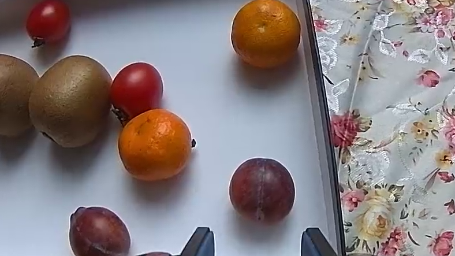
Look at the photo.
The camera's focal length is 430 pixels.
[request] Within the camera frame, is the plum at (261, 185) situated up or down from the fruit plate at (164, 4)?
(1) down
(2) up
[reply] (1) down
[request] choose one, left or right: which side of the fruit plate at (164, 4) is the plum on in the picture?
(1) left
(2) right
[reply] (2) right
[request] is the plum more than 2 centimetres across
(1) No
(2) Yes
[reply] (2) Yes
